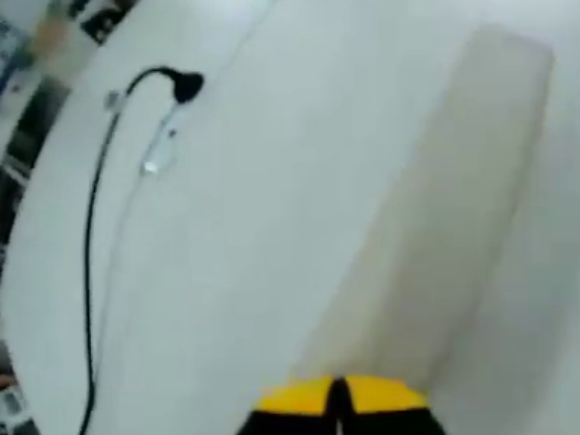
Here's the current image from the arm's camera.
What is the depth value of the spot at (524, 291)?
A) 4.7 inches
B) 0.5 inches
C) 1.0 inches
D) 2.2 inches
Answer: A) 4.7 inches
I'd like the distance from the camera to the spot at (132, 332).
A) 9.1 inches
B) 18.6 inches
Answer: A) 9.1 inches
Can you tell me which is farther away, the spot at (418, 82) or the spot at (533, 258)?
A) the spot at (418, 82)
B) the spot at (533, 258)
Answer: A) the spot at (418, 82)
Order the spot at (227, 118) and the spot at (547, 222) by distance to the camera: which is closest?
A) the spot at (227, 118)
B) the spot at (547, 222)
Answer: B) the spot at (547, 222)
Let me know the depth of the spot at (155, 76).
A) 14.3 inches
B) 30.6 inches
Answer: A) 14.3 inches
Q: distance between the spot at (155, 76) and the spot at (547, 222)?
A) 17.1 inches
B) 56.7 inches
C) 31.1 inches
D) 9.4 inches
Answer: A) 17.1 inches
